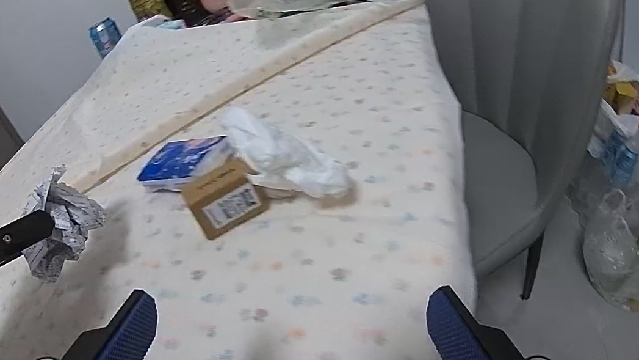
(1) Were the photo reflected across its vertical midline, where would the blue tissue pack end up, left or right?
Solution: Right.
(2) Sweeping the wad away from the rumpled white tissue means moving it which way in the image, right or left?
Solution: Left.
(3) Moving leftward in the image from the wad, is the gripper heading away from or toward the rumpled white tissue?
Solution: Away from.
